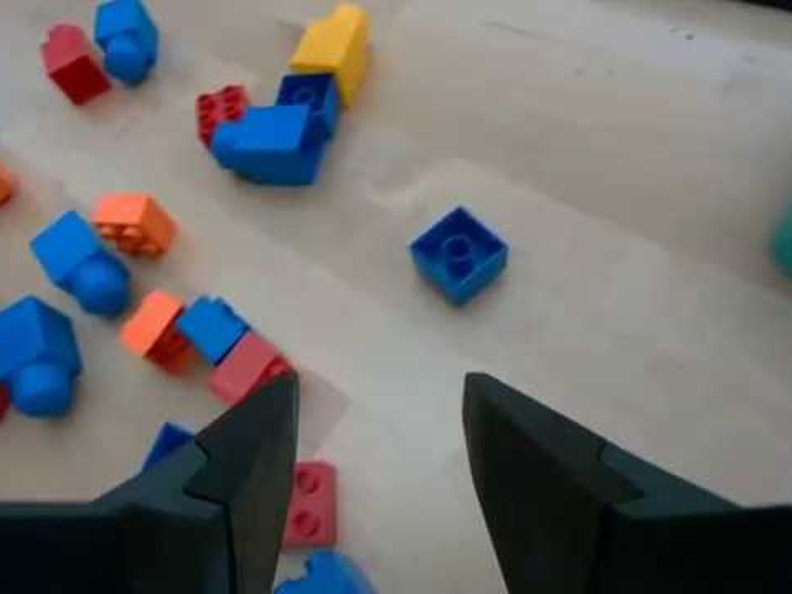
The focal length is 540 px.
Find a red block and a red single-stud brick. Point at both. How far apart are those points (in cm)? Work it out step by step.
Red block: pixel (71, 66), depth ≈ 36.7 cm
Red single-stud brick: pixel (311, 530), depth ≈ 20.7 cm
Offset across the image ≈ 30.3 cm
Depth offset = 36.7 - 20.7 = 16.0 cm
Distance = sqrt(offset across the image^2 + depth offset^2) = sqrt(30.3^2 + 16.0^2) = 34.3 cm
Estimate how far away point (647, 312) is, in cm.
23.2
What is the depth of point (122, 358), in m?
0.288
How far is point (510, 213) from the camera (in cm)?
26.9
